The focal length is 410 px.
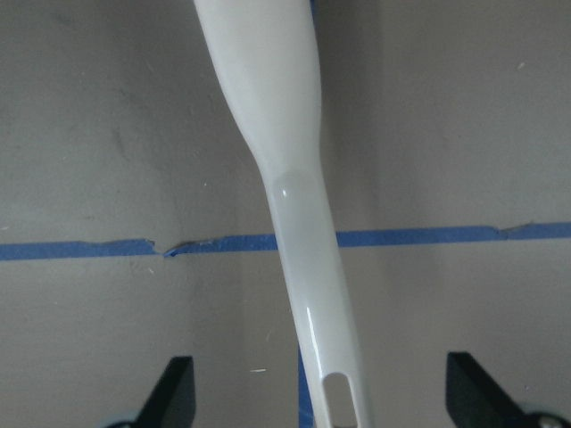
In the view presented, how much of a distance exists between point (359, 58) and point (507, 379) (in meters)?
0.231

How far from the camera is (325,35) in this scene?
190 mm

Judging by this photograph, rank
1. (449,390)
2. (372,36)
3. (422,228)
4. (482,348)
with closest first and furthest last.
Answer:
(449,390), (372,36), (422,228), (482,348)

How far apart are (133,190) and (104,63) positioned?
0.206ft

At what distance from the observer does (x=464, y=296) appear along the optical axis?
0.248 metres

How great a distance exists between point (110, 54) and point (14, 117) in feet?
0.190

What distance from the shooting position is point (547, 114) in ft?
0.687

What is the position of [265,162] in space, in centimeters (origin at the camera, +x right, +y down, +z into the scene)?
(-1.0, -1.9, 16.1)

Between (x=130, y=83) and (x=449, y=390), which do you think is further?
(x=130, y=83)

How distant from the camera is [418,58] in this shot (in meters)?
0.196

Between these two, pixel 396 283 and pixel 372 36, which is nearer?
pixel 372 36

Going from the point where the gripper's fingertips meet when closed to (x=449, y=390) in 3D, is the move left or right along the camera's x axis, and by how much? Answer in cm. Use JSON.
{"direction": "right", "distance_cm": 4.4}

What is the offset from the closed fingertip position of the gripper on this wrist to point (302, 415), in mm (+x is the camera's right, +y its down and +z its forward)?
(-3, 77, 118)

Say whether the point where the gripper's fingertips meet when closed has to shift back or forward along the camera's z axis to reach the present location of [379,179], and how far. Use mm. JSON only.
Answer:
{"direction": "forward", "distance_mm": 59}

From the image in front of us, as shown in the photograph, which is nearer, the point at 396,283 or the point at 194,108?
the point at 194,108

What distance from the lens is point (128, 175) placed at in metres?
0.212

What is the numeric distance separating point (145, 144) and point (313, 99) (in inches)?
3.78

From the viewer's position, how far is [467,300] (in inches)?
9.84

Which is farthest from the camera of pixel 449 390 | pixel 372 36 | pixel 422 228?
pixel 422 228

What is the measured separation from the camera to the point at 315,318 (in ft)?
0.551

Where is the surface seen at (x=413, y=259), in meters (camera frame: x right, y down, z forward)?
(0.070, 0.028, 0.237)

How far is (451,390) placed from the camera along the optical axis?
14.2 cm

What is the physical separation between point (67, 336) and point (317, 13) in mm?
229

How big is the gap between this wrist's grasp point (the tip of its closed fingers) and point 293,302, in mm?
27

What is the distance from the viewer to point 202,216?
0.729ft

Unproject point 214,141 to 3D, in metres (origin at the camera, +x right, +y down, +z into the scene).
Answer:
(-0.038, -0.035, 0.207)

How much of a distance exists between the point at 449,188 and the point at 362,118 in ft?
0.205
